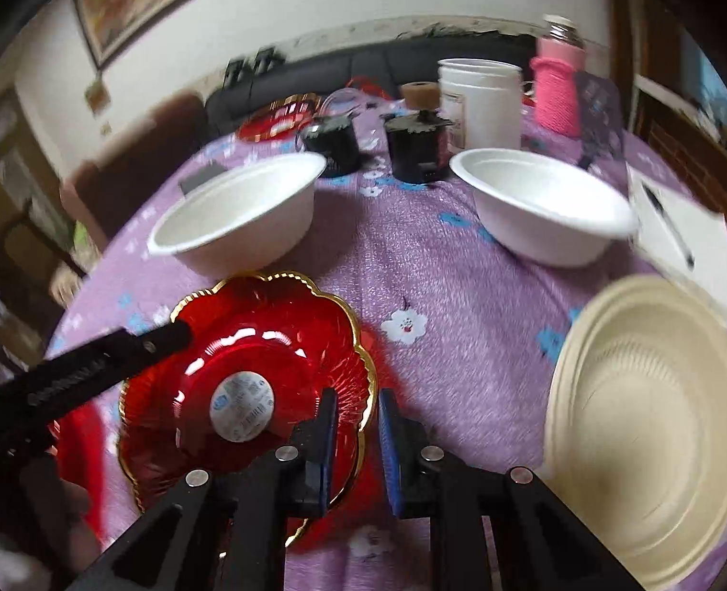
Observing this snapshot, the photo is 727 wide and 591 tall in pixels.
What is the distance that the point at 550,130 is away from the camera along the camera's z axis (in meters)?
0.306

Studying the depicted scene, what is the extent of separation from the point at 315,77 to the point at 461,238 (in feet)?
4.210

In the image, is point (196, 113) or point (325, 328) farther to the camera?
point (196, 113)

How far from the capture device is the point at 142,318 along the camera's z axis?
21.7 centimetres

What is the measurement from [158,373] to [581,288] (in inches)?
10.82

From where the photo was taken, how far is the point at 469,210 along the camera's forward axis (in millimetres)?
216

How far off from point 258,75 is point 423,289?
1.523 m

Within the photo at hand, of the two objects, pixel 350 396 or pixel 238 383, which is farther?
pixel 238 383

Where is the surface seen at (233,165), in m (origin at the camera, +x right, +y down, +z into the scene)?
(-0.194, -0.202, 0.387)

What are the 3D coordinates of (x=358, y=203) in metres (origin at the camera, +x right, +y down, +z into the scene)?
(-0.004, -0.080, 0.247)

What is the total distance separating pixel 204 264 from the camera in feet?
0.568

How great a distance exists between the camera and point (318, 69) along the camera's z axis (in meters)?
1.017

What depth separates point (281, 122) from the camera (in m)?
0.474

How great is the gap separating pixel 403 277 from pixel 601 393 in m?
0.140

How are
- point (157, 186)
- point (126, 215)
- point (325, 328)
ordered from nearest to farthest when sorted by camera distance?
point (325, 328), point (126, 215), point (157, 186)

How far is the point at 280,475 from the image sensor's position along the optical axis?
64 millimetres

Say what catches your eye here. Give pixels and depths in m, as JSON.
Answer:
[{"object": "red scalloped plate", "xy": [263, 372], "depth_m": 0.160}]

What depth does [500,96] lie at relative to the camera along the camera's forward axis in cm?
20.5
